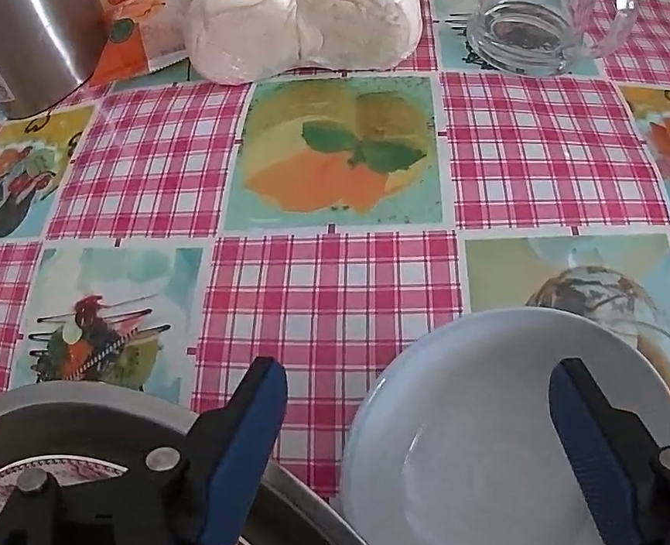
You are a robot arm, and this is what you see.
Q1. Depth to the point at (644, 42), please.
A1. About 28.4 centimeters from the camera.

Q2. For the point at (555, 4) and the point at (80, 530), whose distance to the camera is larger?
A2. That's the point at (555, 4).

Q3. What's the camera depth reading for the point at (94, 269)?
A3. Looks like 24.5 centimeters.

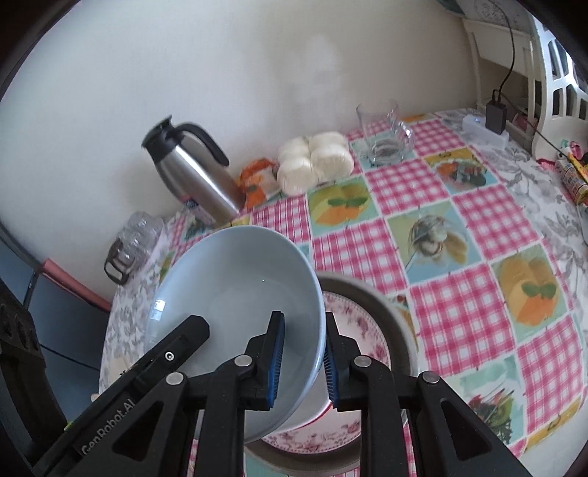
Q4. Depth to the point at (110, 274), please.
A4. About 54.1 centimeters from the camera.

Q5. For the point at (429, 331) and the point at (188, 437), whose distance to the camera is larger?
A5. That's the point at (429, 331).

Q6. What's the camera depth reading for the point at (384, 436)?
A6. Looks like 4.2 centimeters.

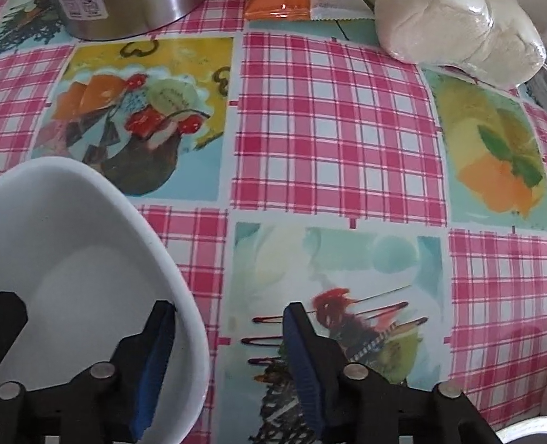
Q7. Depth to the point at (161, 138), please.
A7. About 16.1 centimeters from the camera.

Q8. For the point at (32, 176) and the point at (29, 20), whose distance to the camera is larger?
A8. That's the point at (29, 20).

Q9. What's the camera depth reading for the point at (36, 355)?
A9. Looks like 12.0 centimeters.

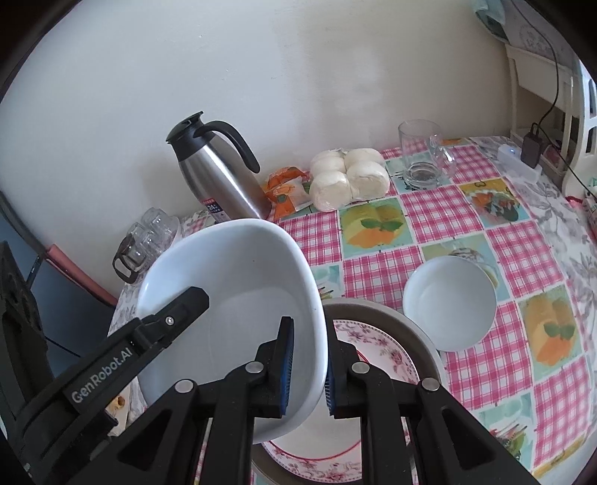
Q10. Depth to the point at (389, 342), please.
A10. About 21.4 centimeters from the camera.

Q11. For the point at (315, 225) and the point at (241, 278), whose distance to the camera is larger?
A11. That's the point at (315, 225).

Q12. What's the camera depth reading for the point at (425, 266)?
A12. Looks like 24.4 centimeters.

